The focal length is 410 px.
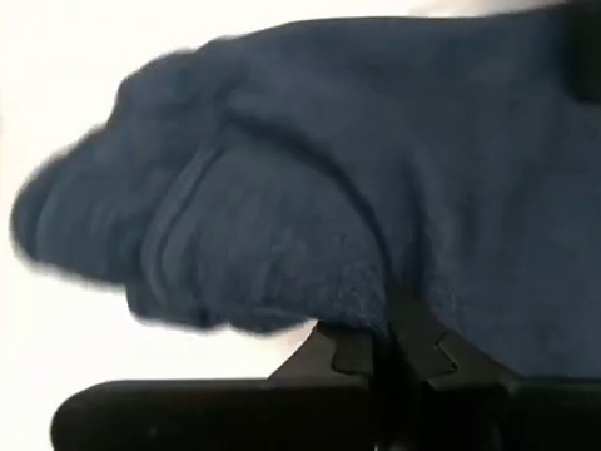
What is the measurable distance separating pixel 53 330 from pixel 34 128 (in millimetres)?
115

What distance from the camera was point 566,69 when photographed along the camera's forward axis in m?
0.152

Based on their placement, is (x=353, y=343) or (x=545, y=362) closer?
(x=353, y=343)

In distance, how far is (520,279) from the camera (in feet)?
0.469

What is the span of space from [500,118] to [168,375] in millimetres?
182

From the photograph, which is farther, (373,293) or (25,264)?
(25,264)

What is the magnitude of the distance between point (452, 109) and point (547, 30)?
0.161ft

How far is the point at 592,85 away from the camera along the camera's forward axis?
0.150 m

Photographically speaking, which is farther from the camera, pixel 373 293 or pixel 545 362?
pixel 545 362

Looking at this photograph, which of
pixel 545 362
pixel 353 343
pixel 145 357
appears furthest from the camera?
pixel 145 357

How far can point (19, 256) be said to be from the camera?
230 mm

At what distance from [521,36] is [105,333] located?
8.97 inches

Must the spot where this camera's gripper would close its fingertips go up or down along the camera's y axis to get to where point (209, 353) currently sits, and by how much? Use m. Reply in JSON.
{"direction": "down", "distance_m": 0.039}

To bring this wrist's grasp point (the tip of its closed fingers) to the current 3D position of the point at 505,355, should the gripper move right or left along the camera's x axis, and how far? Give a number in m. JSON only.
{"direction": "right", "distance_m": 0.055}

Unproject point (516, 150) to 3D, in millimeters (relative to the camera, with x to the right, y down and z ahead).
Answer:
(83, -29, 150)

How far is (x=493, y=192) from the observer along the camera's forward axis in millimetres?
147

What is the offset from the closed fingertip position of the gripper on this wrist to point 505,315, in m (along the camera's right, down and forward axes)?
(0.056, 0.013, 0.033)

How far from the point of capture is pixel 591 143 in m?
0.149

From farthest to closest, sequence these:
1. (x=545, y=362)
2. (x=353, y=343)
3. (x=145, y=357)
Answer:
(x=145, y=357)
(x=545, y=362)
(x=353, y=343)

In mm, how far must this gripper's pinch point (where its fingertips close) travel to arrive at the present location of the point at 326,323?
35

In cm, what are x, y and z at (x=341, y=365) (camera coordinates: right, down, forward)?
(0.6, 2.1, 6.1)

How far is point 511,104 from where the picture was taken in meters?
0.152

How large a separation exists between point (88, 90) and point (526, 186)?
228 millimetres

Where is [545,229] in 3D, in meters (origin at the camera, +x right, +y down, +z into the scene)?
(0.092, 0.002, 0.145)

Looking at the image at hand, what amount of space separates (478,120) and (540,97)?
28mm

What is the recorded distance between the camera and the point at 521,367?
138 mm

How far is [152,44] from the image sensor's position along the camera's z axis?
224mm
